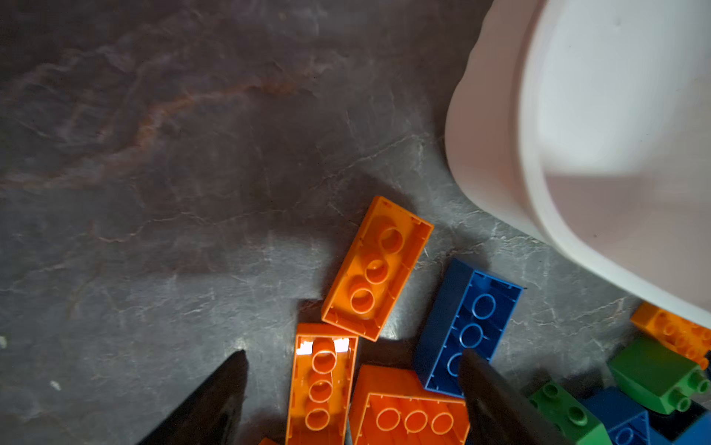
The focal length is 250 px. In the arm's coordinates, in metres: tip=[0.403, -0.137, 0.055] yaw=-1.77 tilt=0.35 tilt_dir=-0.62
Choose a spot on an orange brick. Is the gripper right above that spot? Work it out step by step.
Orange brick: pixel (393, 234)
Spot straight below the gripper: (340, 315)
Error right in the picture ~ 0.028 m
Error up in the picture ~ 0.039 m
Picture right, in the arm's axes = (cos(yaw), sin(yaw)) = (cos(-1.77), sin(-1.77)) = (-0.198, -0.980)
Picture up, in the arm's axes = (-sin(yaw), cos(yaw)) = (0.980, -0.198)
Move = error right * picture right + error up * picture up = 0.028 * (-0.198, -0.980) + 0.039 * (0.980, -0.198) = (0.033, -0.035) m
Target = tip + move = (0.403, -0.137) + (0.033, -0.035) = (0.436, -0.172) m
Length of the move = sqrt(0.033**2 + (-0.035)**2) = 0.048 m
Lined up (within 0.02 m)? 0.048 >= 0.02, so no
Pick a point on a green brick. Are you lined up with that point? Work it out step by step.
Green brick: pixel (643, 374)
Spot straight below the gripper: (340, 315)
Error right in the picture ~ 0.202 m
Error up in the picture ~ -0.055 m
Picture right, in the arm's axes = (cos(yaw), sin(yaw)) = (cos(-1.77), sin(-1.77)) = (-0.198, -0.980)
Picture up, in the arm's axes = (-sin(yaw), cos(yaw)) = (0.980, -0.198)
Move = error right * picture right + error up * picture up = 0.202 * (-0.198, -0.980) + (-0.055) * (0.980, -0.198) = (-0.094, -0.187) m
Target = tip + move = (0.403, -0.137) + (-0.094, -0.187) = (0.309, -0.324) m
Length of the move = sqrt((-0.094)**2 + (-0.187)**2) = 0.209 m
Lined up (within 0.02 m)? 0.209 >= 0.02, so no
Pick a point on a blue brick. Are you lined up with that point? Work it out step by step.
Blue brick: pixel (475, 303)
Spot straight below the gripper: (340, 315)
Error right in the picture ~ 0.069 m
Error up in the picture ~ 0.005 m
Picture right, in the arm's axes = (cos(yaw), sin(yaw)) = (cos(-1.77), sin(-1.77)) = (-0.198, -0.980)
Picture up, in the arm's axes = (-sin(yaw), cos(yaw)) = (0.980, -0.198)
Move = error right * picture right + error up * picture up = 0.069 * (-0.198, -0.980) + 0.005 * (0.980, -0.198) = (-0.009, -0.069) m
Target = tip + move = (0.403, -0.137) + (-0.009, -0.069) = (0.394, -0.206) m
Length of the move = sqrt((-0.009)**2 + (-0.069)**2) = 0.070 m
Lined up (within 0.02 m)? 0.070 >= 0.02, so no
